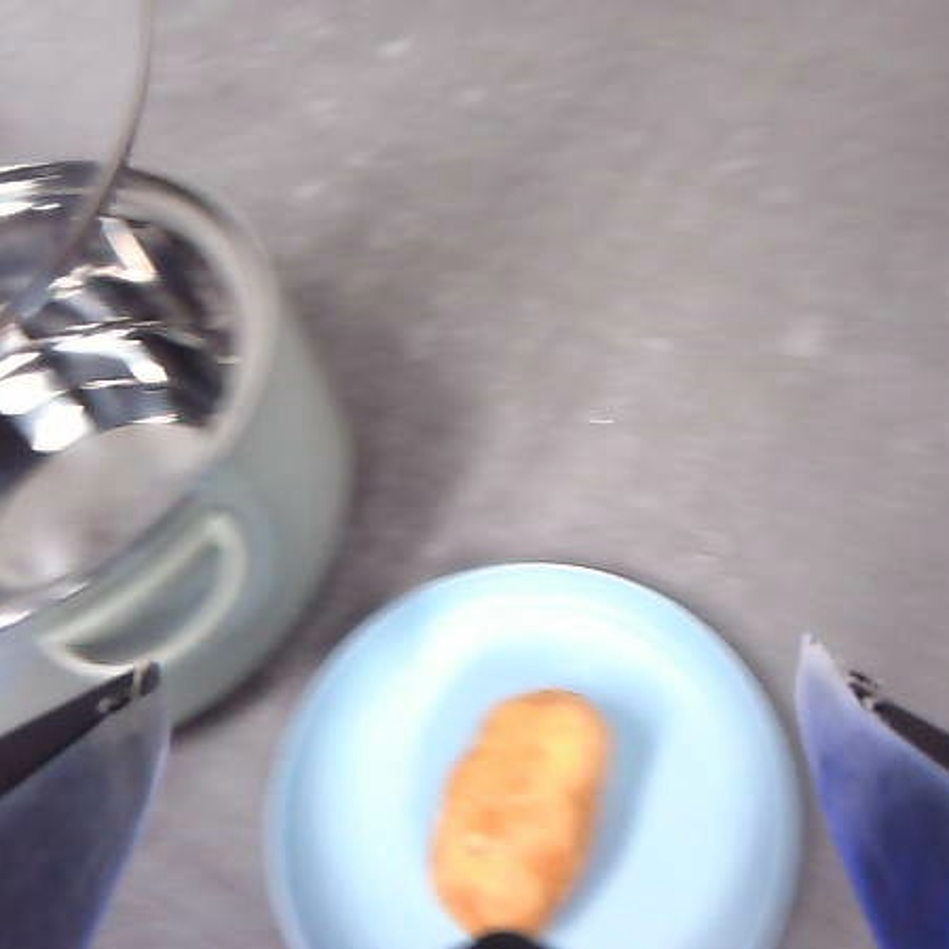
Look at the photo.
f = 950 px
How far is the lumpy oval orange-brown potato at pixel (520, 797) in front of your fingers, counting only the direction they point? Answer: 6.3 inches.
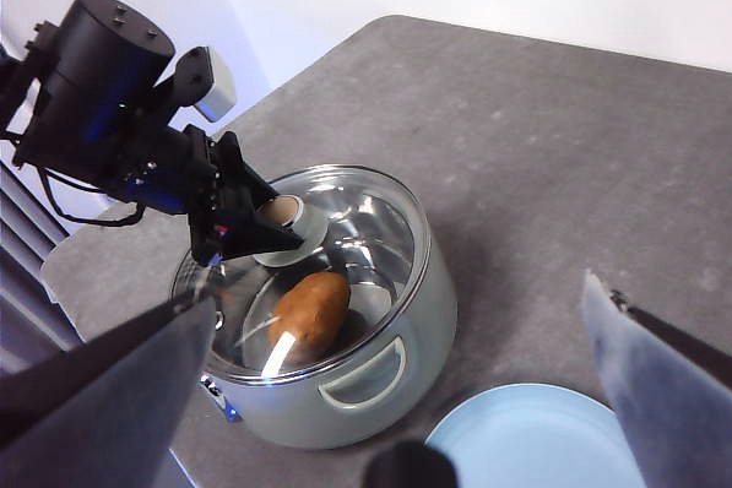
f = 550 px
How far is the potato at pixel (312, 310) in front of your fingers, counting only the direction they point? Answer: 12.0 inches.
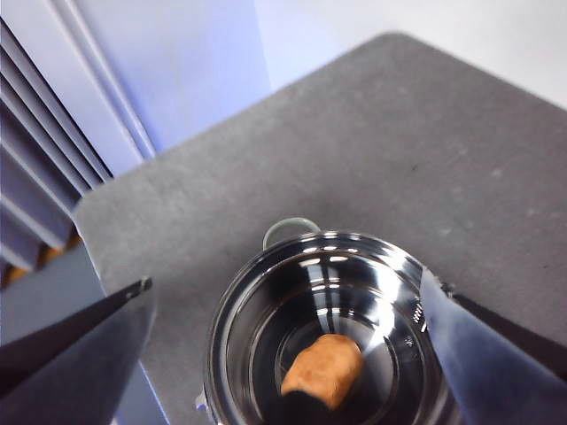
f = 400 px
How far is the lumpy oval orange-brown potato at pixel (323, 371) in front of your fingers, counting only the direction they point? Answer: 7.2 inches.
